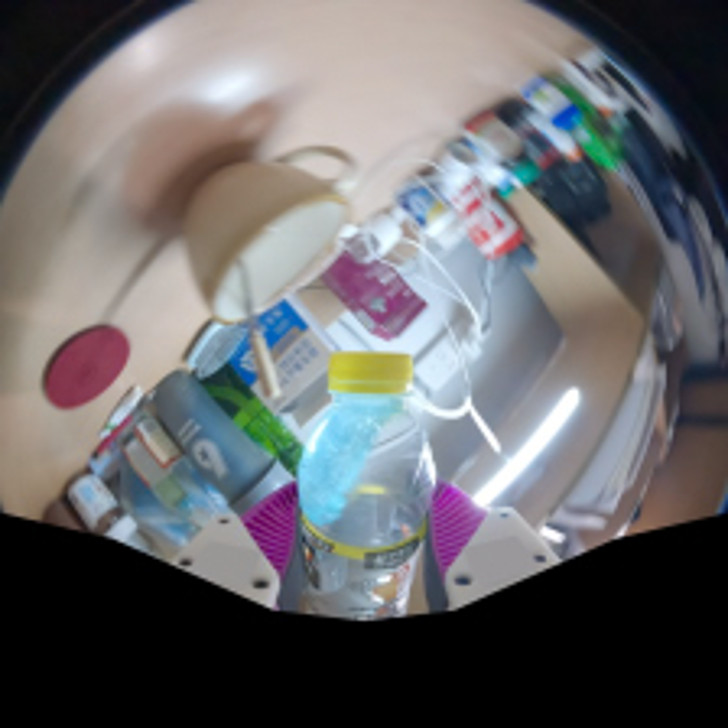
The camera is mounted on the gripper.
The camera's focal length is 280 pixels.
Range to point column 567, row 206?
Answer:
~36.4 cm
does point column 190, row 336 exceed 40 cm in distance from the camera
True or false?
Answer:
false
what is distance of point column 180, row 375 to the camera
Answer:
~31.2 cm
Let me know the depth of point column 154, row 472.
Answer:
~28.1 cm
